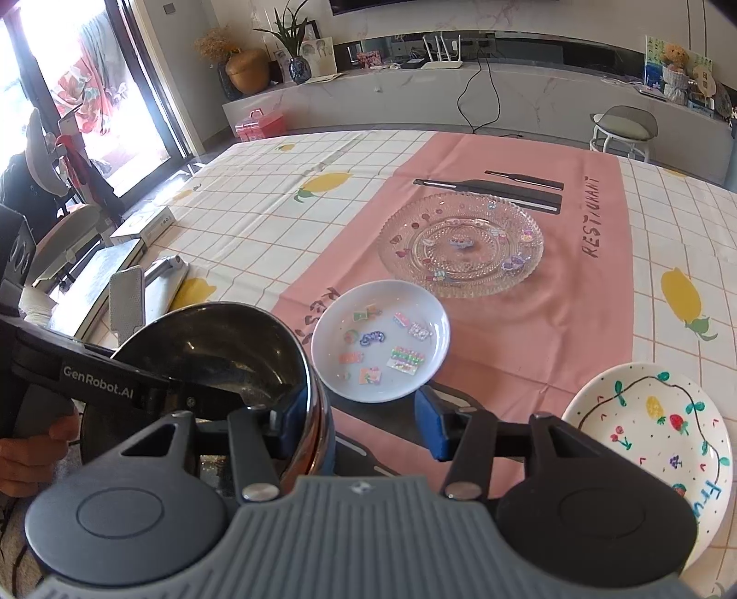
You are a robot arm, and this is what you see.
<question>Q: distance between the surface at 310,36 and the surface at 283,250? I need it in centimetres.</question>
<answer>207cm</answer>
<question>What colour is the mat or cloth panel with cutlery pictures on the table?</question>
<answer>It is pink.</answer>
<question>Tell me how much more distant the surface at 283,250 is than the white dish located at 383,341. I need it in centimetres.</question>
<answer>12cm</answer>
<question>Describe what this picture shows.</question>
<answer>A wrist or hand-held gripper camera looks over a table with a patterned cloth, where a clear plate, a white dish with small colourful pieces, a fruit-decorated plate and some dark shiny bowls are set out in a living room.</answer>
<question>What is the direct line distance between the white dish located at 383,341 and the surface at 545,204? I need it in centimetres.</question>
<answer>24cm</answer>
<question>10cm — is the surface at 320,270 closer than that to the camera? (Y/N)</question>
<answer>N</answer>
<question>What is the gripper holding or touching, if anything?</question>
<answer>It doesn't appear to be holding anything.</answer>
